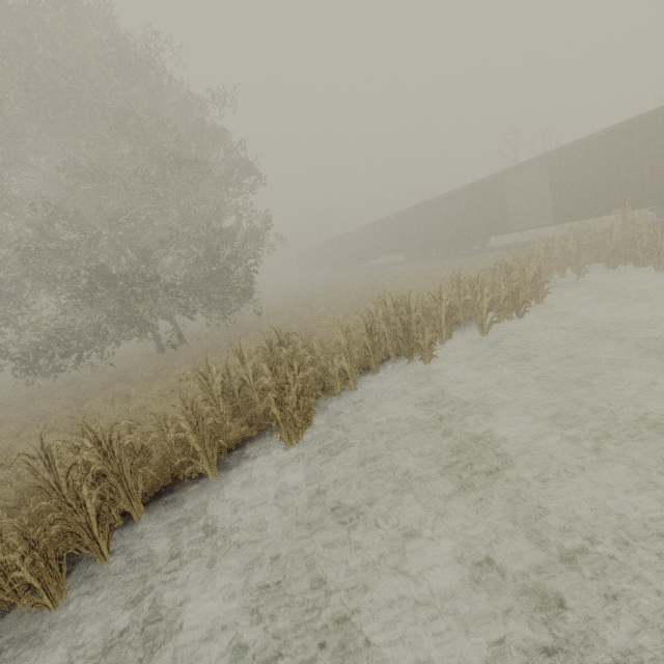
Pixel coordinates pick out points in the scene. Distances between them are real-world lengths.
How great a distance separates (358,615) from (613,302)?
1176 cm

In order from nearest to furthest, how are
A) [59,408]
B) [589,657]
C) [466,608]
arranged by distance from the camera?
[589,657]
[466,608]
[59,408]

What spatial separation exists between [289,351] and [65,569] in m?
4.62

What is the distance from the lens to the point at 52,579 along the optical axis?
4477mm

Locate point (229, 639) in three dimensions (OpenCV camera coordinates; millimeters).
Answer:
(-1143, 3442, 3715)

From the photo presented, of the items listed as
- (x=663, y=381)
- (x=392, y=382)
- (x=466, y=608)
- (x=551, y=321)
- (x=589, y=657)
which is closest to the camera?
(x=589, y=657)

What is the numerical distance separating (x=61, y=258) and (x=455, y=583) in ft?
58.7

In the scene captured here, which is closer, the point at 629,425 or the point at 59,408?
the point at 629,425

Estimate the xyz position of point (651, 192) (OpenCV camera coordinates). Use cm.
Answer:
(1360, -595, 1415)

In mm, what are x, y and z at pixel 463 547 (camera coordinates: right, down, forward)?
(1646, 2700, 4164)

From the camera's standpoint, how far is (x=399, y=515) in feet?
15.9

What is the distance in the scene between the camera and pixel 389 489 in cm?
533

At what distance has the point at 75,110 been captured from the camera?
13805mm

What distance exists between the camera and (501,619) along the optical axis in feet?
11.0

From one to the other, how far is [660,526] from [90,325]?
21.8m

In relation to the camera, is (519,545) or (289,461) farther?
(289,461)

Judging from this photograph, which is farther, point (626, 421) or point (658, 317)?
point (658, 317)

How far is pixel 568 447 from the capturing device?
5332 mm

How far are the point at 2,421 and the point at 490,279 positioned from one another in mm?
20360

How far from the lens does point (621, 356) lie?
24.5ft

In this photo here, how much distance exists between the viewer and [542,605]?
11.1 feet

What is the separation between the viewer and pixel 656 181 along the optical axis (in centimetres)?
1388

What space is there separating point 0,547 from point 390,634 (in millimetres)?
5196
